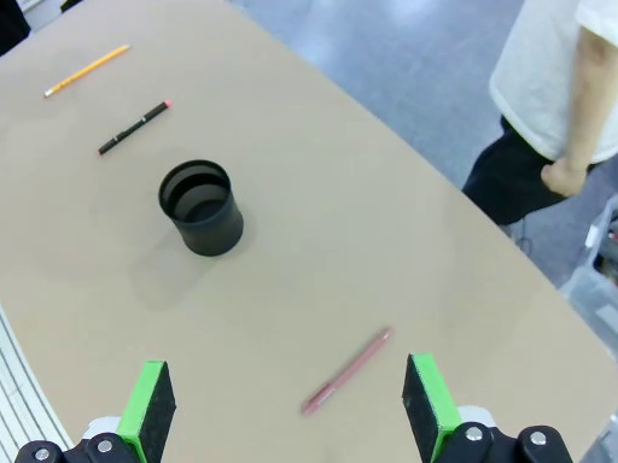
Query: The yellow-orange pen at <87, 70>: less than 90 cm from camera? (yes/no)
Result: Yes
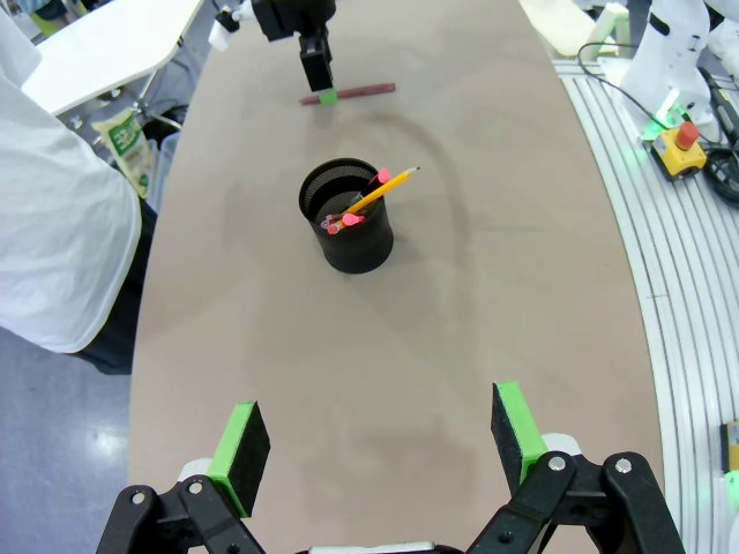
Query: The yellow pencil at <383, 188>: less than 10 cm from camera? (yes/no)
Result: No
